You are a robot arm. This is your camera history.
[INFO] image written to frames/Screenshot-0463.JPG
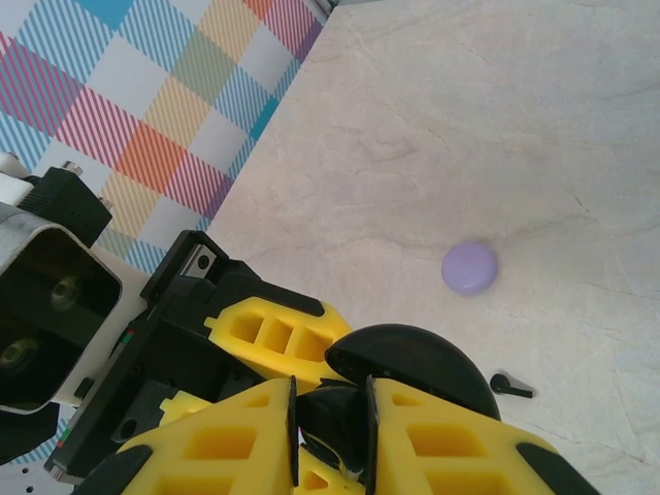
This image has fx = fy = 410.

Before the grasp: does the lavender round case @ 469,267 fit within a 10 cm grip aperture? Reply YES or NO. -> YES
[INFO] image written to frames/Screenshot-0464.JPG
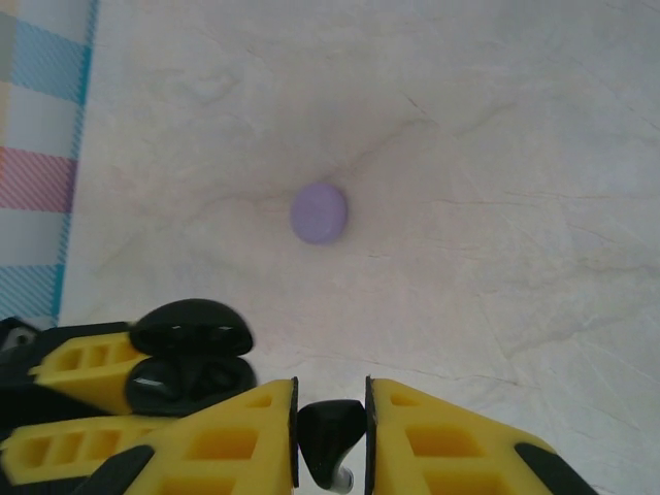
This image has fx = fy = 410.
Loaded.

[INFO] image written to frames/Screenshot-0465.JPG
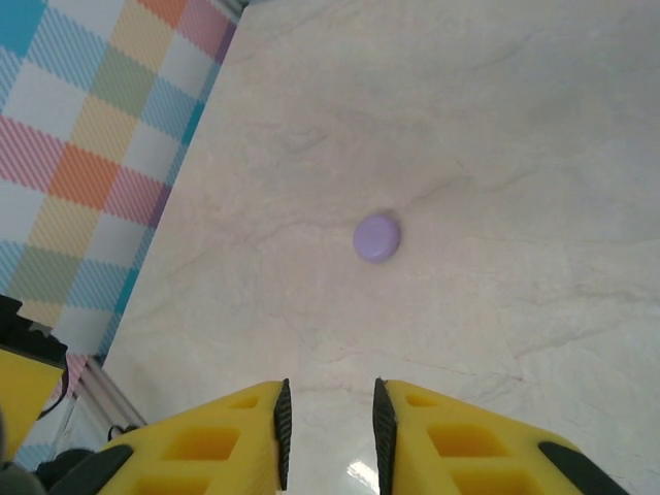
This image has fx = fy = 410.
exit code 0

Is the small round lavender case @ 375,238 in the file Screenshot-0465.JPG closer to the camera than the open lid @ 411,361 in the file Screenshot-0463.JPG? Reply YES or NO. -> NO
